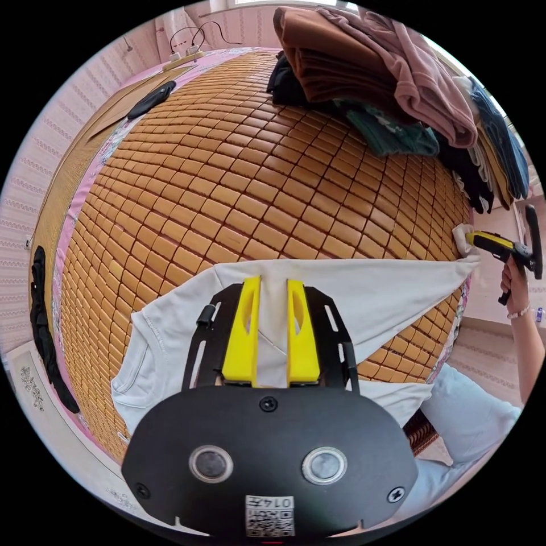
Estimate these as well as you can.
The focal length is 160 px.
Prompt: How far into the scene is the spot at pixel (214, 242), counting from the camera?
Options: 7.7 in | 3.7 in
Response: 7.7 in

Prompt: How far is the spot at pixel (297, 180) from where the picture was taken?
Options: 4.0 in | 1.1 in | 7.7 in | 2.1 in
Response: 7.7 in

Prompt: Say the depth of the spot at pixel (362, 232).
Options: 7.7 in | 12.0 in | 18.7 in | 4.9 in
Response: 7.7 in

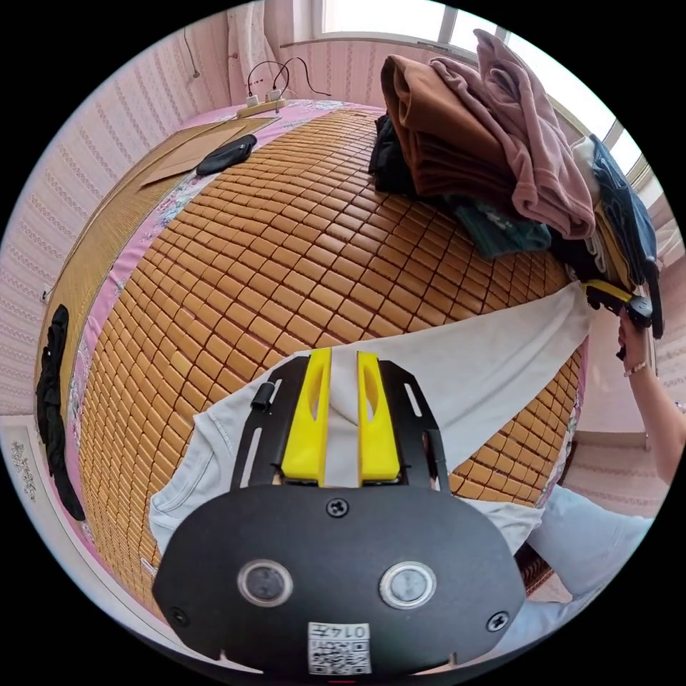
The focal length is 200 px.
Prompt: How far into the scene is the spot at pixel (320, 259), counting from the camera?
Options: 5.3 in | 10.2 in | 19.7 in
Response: 10.2 in

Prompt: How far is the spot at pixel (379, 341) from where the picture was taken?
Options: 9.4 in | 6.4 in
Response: 9.4 in

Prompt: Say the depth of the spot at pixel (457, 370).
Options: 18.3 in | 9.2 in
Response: 9.2 in

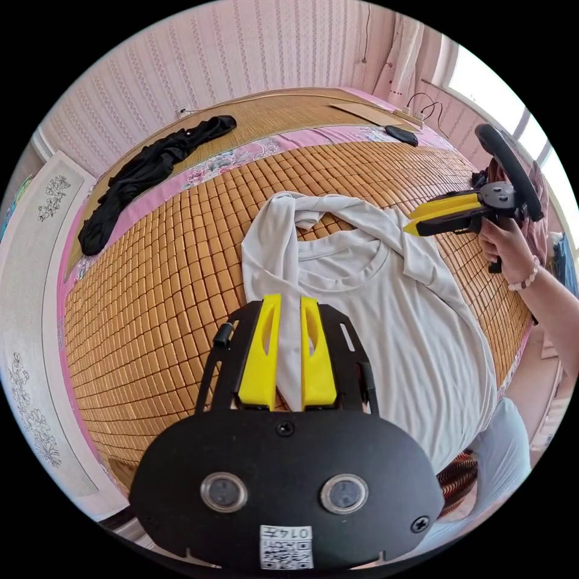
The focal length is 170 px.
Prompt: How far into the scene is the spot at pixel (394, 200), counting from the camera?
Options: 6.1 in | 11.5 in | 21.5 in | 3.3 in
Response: 11.5 in

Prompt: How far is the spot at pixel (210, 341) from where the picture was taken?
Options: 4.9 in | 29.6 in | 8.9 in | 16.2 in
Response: 8.9 in

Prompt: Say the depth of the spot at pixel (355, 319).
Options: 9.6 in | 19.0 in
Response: 9.6 in

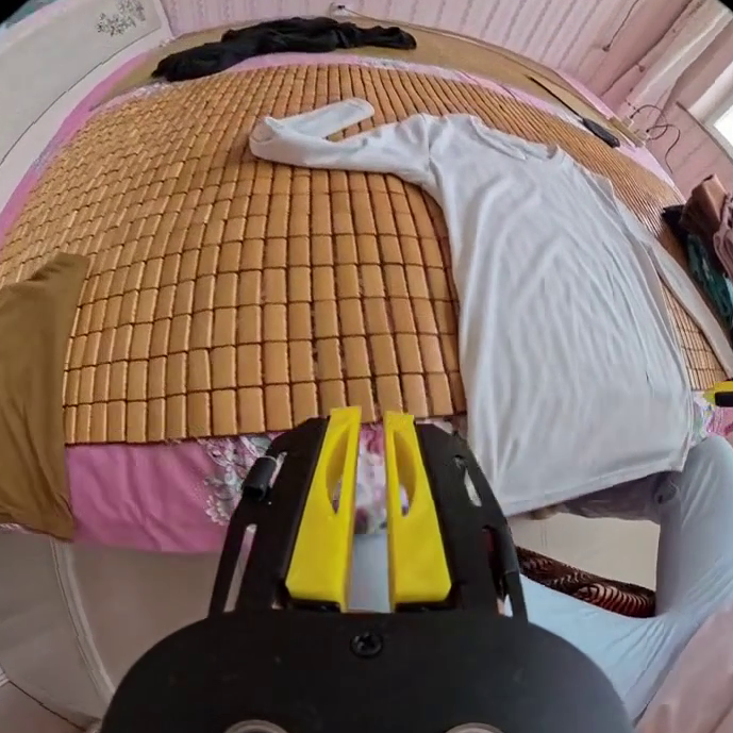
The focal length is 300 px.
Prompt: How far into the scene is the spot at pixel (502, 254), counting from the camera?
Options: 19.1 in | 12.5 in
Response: 12.5 in

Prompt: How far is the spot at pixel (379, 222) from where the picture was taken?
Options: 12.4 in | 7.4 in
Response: 12.4 in

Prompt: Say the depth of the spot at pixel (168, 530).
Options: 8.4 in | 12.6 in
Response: 8.4 in

